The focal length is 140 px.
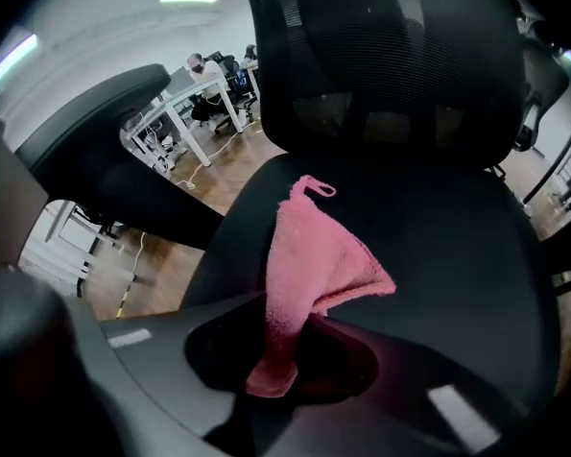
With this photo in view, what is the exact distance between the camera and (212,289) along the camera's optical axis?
12.6 centimetres

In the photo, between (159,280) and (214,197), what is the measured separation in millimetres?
739

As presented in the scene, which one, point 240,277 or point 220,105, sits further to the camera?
point 220,105

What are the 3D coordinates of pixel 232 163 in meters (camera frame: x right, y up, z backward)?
(-0.505, 0.620, -1.268)

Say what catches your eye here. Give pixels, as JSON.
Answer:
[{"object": "pink cloth", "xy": [308, 265]}, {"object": "black chair seat", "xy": [440, 240]}]

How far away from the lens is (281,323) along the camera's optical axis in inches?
3.37

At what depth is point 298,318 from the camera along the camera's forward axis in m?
0.09

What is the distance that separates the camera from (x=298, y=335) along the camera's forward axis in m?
0.09

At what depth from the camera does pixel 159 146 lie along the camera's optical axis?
1449mm

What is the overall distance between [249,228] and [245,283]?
2.40 inches

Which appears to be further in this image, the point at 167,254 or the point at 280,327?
the point at 167,254

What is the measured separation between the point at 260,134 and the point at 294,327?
6.038ft

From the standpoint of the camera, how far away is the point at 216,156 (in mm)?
1432

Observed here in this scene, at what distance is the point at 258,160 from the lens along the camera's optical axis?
3.908 ft

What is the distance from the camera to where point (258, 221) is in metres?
0.16

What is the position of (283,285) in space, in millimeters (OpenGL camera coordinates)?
(-1, -38, -91)

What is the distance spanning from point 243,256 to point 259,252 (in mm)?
17

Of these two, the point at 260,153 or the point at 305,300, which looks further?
the point at 260,153
